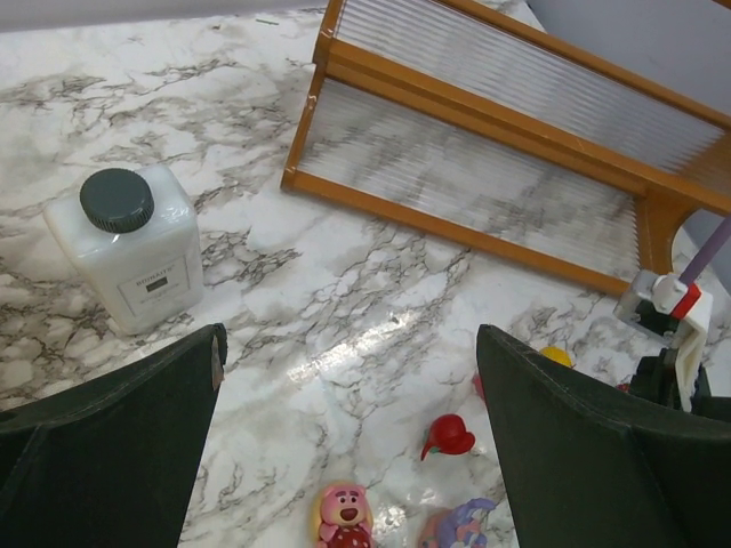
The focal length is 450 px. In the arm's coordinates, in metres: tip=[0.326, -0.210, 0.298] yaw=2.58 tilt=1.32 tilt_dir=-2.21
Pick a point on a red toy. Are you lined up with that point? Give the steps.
Red toy: at (448, 436)
Spot straight below the gripper: (266, 428)
Error right in the picture: about 0.152 m
Error up in the picture: about -0.006 m
Picture right, in the arm's axes = (cos(yaw), sin(yaw)) = (cos(2.58), sin(2.58)) = (-0.846, 0.533)
Picture up, in the arm's axes = (-sin(yaw), cos(yaw)) = (-0.533, -0.846)
Move = error right * picture right + error up * picture up = 0.152 * (-0.846, 0.533) + (-0.006) * (-0.533, -0.846) = (-0.125, 0.086) m
New position = tip + move = (0.326, -0.210) + (-0.125, 0.086) = (0.201, -0.124) m
Length of the move = sqrt((-0.125)^2 + 0.086^2) = 0.152 m
Lined up (within 0.02 m)? 0.152 >= 0.02, so no
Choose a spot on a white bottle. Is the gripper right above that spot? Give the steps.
White bottle: at (128, 231)
Spot straight below the gripper: (266, 428)
Error right in the picture: about -0.102 m
Error up in the picture: about 0.086 m
Picture right, in the arm's axes = (cos(yaw), sin(yaw)) = (cos(2.58), sin(2.58)) = (-0.846, 0.533)
Picture up, in the arm's axes = (-sin(yaw), cos(yaw)) = (-0.533, -0.846)
Move = error right * picture right + error up * picture up = -0.102 * (-0.846, 0.533) + 0.086 * (-0.533, -0.846) = (0.040, -0.127) m
New position = tip + move = (0.326, -0.210) + (0.040, -0.127) = (0.366, -0.337) m
Length of the move = sqrt(0.040^2 + (-0.127)^2) = 0.133 m
Lined up (within 0.02 m)? 0.133 >= 0.02, so no
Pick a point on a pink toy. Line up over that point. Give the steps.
Pink toy: at (340, 513)
Spot straight below the gripper: (266, 428)
Error right in the picture: about 0.059 m
Error up in the picture: about -0.066 m
Picture right, in the arm's axes = (cos(yaw), sin(yaw)) = (cos(2.58), sin(2.58)) = (-0.846, 0.533)
Picture up, in the arm's axes = (-sin(yaw), cos(yaw)) = (-0.533, -0.846)
Move = error right * picture right + error up * picture up = 0.059 * (-0.846, 0.533) + (-0.066) * (-0.533, -0.846) = (-0.015, 0.087) m
New position = tip + move = (0.326, -0.210) + (-0.015, 0.087) = (0.311, -0.123) m
Length of the move = sqrt((-0.015)^2 + 0.087^2) = 0.088 m
Lined up before the move (within 0.02 m)? 0.088 >= 0.02, so no
